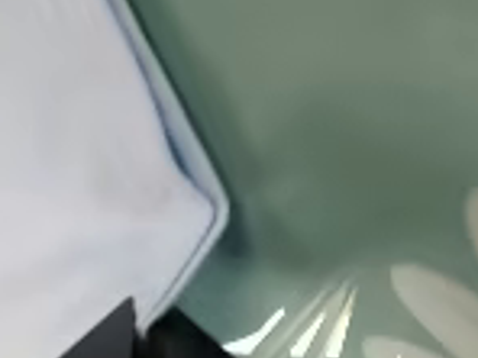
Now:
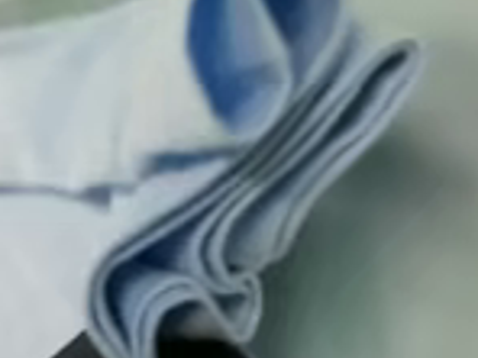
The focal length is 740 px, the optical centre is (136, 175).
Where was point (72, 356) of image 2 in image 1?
on the gripper
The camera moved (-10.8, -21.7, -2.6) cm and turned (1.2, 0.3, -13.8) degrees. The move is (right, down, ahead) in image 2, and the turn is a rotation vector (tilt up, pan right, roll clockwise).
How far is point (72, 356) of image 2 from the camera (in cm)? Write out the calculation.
In image 1: it moves with the camera, so can't triangulate
Estimated depth ≈ 15.1 cm
